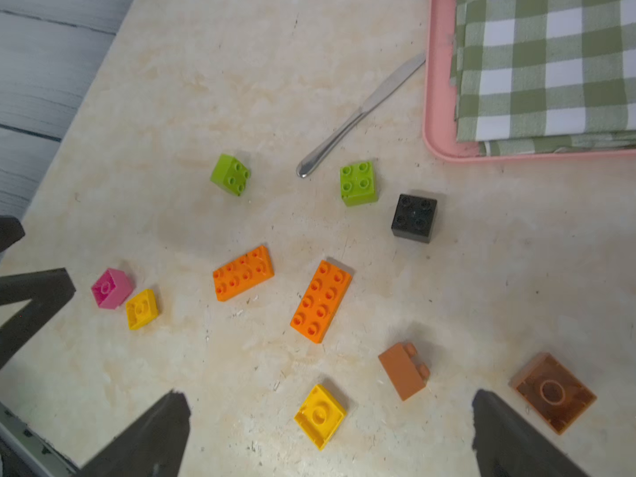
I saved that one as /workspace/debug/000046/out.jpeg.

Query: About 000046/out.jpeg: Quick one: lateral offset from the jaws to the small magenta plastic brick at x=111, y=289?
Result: 0.255 metres to the left
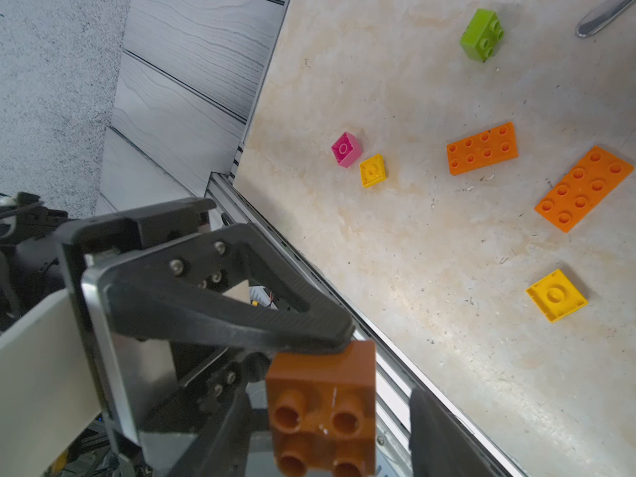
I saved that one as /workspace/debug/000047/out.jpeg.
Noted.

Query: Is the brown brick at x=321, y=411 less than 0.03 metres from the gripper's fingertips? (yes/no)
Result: yes
